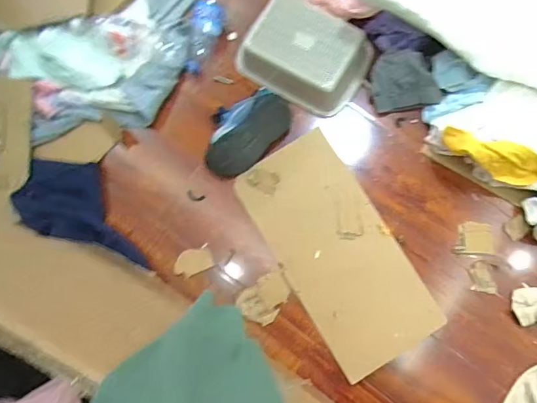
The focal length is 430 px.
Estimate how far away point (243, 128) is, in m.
0.841
